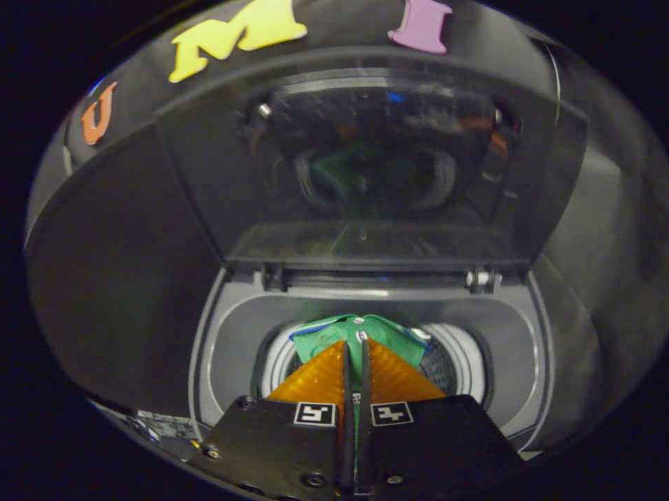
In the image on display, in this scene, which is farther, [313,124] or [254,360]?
[254,360]

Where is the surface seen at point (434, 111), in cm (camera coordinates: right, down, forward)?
(5.9, -10.2, 10.4)

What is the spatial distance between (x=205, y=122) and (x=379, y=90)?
0.444 feet

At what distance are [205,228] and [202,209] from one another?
0.091ft

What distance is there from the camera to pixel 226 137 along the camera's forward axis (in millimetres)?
140

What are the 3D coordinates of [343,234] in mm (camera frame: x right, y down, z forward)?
(7, -16, 195)

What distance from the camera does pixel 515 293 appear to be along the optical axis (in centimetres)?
17.2

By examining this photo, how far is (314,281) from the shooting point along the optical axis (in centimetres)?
22.5

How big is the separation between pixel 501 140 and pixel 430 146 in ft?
0.18

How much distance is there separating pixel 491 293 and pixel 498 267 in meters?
0.03

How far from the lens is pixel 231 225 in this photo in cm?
20.6

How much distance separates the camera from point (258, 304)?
0.745 ft

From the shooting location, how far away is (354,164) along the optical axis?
14.7 cm

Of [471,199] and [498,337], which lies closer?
[471,199]

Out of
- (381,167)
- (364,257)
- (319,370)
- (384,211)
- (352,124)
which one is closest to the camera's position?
(319,370)

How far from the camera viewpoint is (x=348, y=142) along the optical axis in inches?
5.35

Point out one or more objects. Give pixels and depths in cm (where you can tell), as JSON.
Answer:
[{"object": "washing machine", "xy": [364, 307], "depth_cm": 20.9}, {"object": "green cloth", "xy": [332, 330]}]

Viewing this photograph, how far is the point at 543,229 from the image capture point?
0.14 meters
